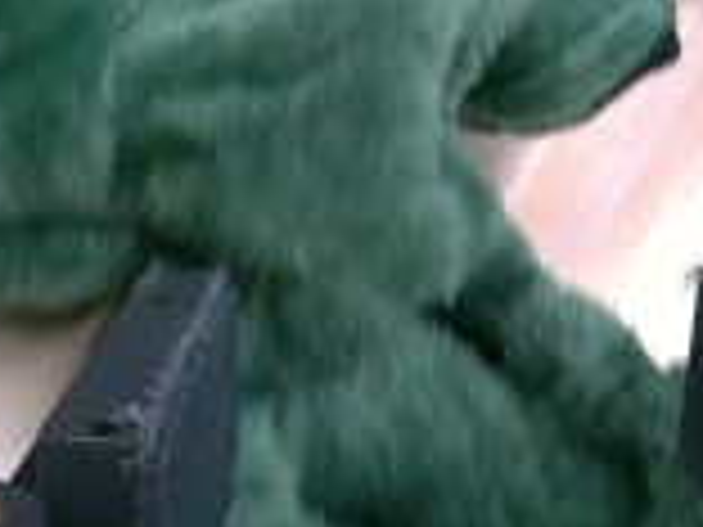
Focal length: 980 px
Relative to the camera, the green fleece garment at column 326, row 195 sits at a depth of 0.146 metres.
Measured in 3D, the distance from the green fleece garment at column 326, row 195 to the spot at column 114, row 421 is 0.077 metres.
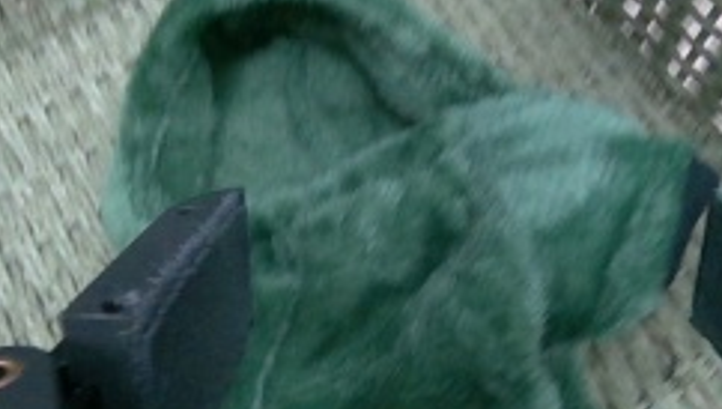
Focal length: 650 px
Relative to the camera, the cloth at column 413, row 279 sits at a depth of 0.156 metres.
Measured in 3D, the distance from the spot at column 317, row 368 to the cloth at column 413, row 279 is 0.030 metres.
